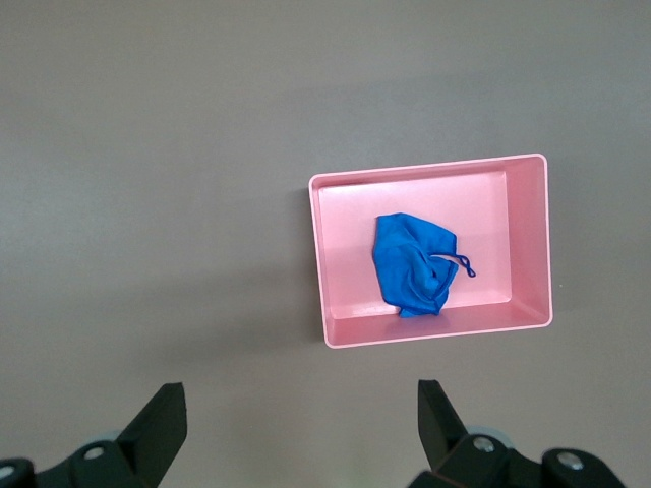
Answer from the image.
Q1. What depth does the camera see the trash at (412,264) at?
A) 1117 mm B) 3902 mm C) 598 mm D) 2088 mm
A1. C) 598 mm

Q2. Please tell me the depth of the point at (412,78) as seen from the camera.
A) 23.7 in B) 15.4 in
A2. A) 23.7 in

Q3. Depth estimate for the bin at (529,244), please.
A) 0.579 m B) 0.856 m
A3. A) 0.579 m

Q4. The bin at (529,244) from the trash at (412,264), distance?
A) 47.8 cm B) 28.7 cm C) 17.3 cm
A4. C) 17.3 cm

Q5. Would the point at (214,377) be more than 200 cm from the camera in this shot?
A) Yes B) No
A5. B) No

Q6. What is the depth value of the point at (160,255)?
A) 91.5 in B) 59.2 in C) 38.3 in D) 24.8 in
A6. D) 24.8 in

